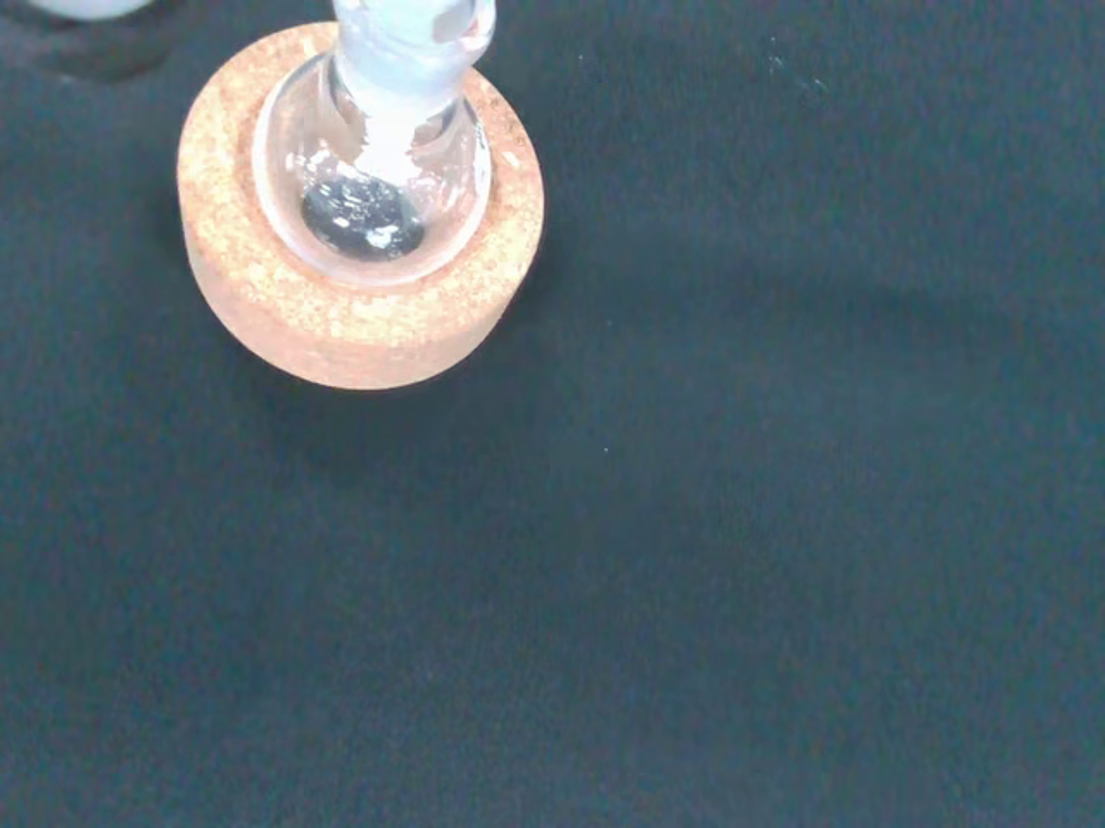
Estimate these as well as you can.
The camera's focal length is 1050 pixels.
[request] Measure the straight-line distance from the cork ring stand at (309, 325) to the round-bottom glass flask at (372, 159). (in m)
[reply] 0.036 meters
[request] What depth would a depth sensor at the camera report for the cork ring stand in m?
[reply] 0.218 meters
